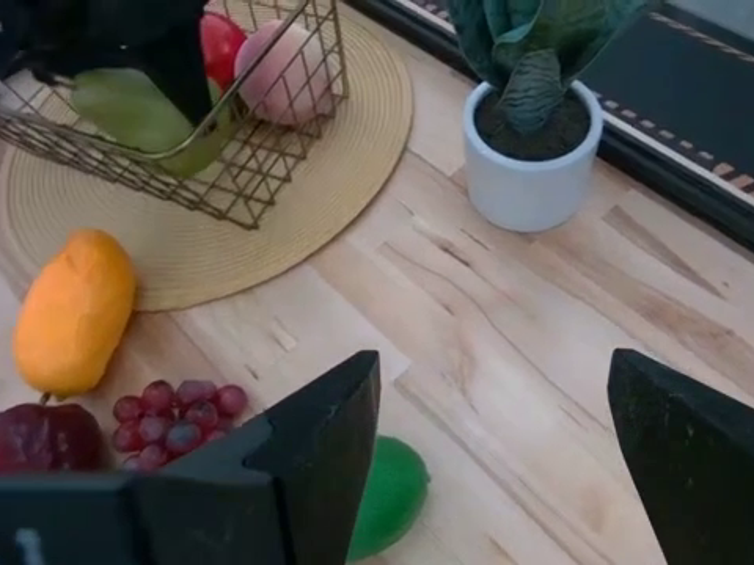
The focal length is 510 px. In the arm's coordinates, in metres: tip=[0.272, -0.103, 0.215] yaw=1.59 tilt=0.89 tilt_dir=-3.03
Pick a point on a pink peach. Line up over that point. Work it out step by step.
Pink peach: at (278, 79)
Where the gripper would land: (506, 506)
Gap right in the image ≈ -0.144 m
Gap up in the image ≈ 0.265 m
Image right, in the arm's axes = (cos(yaw), sin(yaw)) = (cos(1.59), sin(1.59)) = (-0.019, 1.000)
Image up, in the arm's axes = (-sin(yaw), cos(yaw)) = (-1.000, -0.019)
Move = gap right × image right + gap up × image up = -0.144 × (-0.019, 1.000) + 0.265 × (-1.000, -0.019) = (-0.262, -0.149) m
New position = tip + move = (0.272, -0.103) + (-0.262, -0.149) = (0.010, -0.252) m
Distance to move = √((-0.262)² + (-0.149)²) = 0.301 m
Already lined up (within 0.02 m)? 0.301 ≥ 0.02, so no
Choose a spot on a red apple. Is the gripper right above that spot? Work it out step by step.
Red apple: at (225, 40)
Where the gripper would land: (506, 506)
Gap right in the image ≈ -0.214 m
Gap up in the image ≈ 0.349 m
Image right, in the arm's axes = (cos(yaw), sin(yaw)) = (cos(1.59), sin(1.59)) = (-0.019, 1.000)
Image up, in the arm's axes = (-sin(yaw), cos(yaw)) = (-1.000, -0.019)
Move = gap right × image right + gap up × image up = -0.214 × (-0.019, 1.000) + 0.349 × (-1.000, -0.019) = (-0.345, -0.221) m
New position = tip + move = (0.272, -0.103) + (-0.345, -0.221) = (-0.073, -0.324) m
Distance to move = √((-0.345)² + (-0.221)²) = 0.410 m
Lined up (within 0.02 m)? 0.410 ≥ 0.02, so no
